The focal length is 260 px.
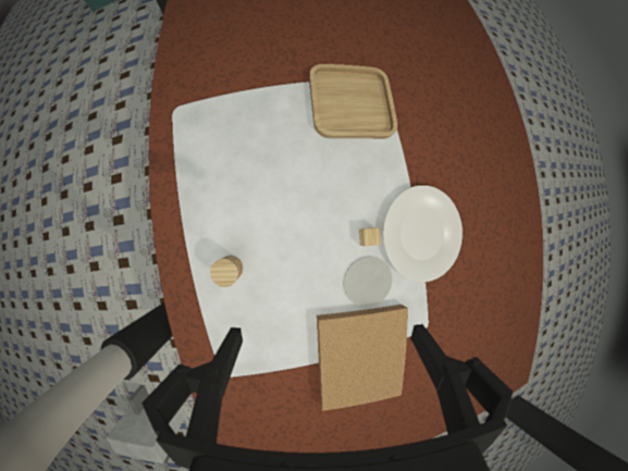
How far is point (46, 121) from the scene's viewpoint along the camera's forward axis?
1.041m

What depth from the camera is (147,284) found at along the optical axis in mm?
1219

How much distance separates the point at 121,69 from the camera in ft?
3.738

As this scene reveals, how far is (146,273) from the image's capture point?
1.217 m

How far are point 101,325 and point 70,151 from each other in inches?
47.28

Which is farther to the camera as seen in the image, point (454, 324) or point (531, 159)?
point (531, 159)

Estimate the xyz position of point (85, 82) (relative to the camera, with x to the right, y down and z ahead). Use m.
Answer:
(-1.683, -1.134, 1.091)

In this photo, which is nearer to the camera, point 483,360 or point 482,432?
point 482,432

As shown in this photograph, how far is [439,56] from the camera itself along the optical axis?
442mm

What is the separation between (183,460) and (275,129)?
424mm

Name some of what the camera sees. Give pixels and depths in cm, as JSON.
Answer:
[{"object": "block", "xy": [369, 236], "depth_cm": 39.1}, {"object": "tray", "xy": [352, 102], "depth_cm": 40.9}, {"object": "cylinder", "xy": [226, 271], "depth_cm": 33.5}, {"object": "box", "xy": [361, 356], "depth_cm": 39.4}, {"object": "plate", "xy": [422, 233], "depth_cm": 42.9}, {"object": "coaster", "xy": [367, 281], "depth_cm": 41.6}]

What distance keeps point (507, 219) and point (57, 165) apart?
93.23 inches

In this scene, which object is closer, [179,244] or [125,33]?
[179,244]

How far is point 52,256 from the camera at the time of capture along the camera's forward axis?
3.604 ft

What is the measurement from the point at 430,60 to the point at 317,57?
0.265 m

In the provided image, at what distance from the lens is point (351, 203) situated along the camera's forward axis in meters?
0.414

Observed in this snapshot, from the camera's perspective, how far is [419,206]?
16.80 inches

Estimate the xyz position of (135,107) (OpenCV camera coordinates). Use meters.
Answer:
(-1.109, -0.801, 1.176)
